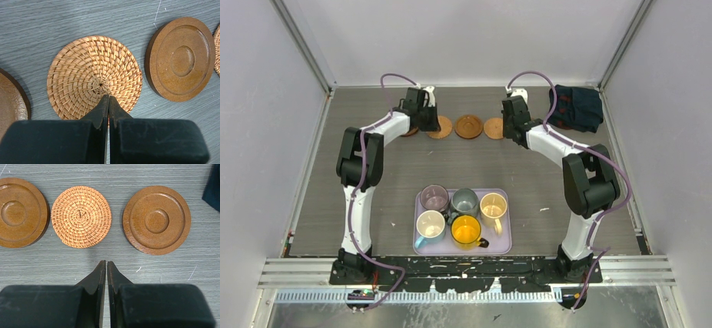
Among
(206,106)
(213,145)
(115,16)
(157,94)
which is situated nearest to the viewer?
(115,16)

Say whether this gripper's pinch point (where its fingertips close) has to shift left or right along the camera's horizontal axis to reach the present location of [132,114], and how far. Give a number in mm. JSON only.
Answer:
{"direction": "right", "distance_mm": 31}

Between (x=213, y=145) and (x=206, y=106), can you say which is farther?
(x=213, y=145)

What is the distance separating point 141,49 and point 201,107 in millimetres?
145

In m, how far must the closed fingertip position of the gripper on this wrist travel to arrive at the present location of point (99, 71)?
0.031

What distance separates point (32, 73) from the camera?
0.131 metres

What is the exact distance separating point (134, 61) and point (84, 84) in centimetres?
6.2

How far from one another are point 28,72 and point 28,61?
1.1 cm

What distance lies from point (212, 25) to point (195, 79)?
8.3 cm

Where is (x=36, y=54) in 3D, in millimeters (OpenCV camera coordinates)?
(-71, -27, 129)

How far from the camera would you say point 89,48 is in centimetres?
13.7

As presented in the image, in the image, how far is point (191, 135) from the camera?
3.2 centimetres

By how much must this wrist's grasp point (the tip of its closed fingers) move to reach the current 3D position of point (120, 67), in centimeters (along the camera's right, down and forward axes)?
(1.4, -3.4, 0.1)

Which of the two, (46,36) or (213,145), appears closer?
(46,36)

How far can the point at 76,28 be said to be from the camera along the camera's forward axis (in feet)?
0.446

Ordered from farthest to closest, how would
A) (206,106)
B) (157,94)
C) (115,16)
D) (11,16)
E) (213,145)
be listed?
(213,145)
(206,106)
(157,94)
(115,16)
(11,16)

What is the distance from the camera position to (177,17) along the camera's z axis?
0.170 meters

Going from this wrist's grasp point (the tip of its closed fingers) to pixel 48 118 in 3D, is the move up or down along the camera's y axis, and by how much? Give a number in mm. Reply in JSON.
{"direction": "down", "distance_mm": 21}

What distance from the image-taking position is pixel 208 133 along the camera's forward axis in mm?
230

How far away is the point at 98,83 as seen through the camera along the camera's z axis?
0.148 m

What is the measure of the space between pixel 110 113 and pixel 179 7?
16.4 cm

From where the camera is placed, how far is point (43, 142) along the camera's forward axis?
0.031 m

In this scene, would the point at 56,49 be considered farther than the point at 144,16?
No

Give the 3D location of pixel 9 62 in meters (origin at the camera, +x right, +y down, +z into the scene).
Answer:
(-0.093, -0.018, 0.123)

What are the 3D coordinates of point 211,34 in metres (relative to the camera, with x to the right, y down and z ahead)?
(0.135, -0.065, 0.178)

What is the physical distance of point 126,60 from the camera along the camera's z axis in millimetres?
151

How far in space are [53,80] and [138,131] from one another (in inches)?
4.63
